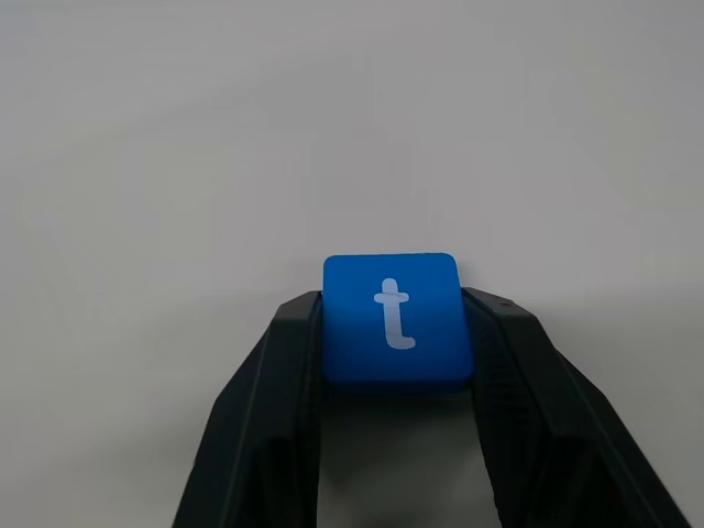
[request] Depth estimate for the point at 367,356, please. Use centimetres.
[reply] Roughly 8.6 centimetres.
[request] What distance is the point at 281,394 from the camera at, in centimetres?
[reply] The point at 281,394 sits about 6.3 centimetres away.
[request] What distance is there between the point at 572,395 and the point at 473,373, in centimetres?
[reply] Estimated: 2.2 centimetres.
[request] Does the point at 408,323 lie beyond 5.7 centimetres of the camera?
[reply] yep
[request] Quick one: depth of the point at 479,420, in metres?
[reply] The point at 479,420 sits about 0.081 metres away.
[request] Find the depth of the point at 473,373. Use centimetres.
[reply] The depth is 8.3 centimetres.
